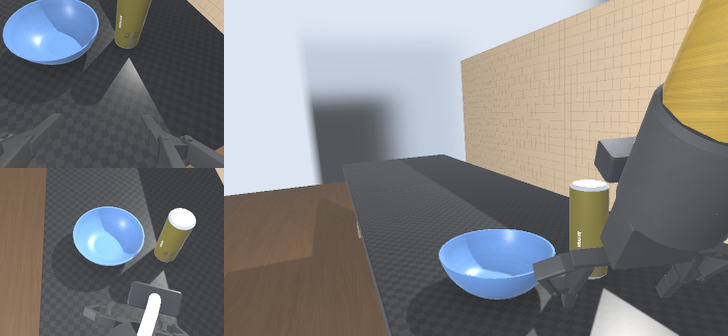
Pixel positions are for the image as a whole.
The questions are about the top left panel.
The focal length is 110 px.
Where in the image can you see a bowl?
[51, 31]

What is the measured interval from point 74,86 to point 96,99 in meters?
0.05

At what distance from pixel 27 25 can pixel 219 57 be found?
0.41m

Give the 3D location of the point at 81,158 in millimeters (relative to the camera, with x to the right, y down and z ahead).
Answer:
(-43, 105, 158)

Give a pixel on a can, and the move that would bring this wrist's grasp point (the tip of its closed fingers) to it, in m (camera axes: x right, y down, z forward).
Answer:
(130,21), offset (0.041, -0.137, 0.072)

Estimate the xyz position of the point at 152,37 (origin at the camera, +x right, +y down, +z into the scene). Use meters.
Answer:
(0.094, -0.108, 0.261)

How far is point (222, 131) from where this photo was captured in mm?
180

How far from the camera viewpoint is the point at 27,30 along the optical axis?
0.22 meters

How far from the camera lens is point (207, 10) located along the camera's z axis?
1.339 ft

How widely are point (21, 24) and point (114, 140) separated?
268mm

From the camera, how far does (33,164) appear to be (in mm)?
153

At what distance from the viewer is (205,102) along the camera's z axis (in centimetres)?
19.9

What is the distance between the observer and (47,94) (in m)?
0.20

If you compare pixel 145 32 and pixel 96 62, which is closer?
pixel 96 62

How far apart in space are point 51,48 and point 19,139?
0.21 metres

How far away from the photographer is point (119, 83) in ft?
0.69

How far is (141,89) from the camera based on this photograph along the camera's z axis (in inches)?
8.09

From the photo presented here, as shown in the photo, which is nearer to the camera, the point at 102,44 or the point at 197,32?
the point at 102,44

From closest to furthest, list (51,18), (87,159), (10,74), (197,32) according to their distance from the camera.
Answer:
(87,159)
(10,74)
(51,18)
(197,32)
